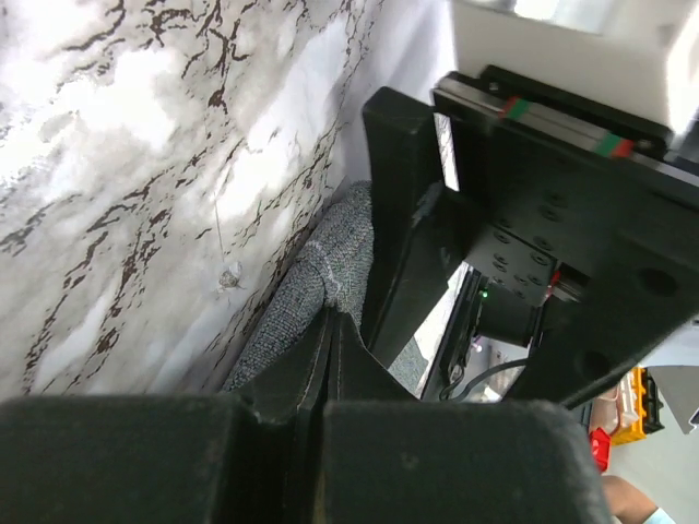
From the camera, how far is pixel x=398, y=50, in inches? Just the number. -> 6.7
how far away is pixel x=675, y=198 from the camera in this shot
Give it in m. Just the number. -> 0.085
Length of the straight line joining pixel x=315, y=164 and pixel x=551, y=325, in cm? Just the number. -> 37.0
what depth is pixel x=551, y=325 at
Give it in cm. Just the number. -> 42.4
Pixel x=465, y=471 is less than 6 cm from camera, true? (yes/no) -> Yes
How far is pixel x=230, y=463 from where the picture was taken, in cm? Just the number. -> 3.8
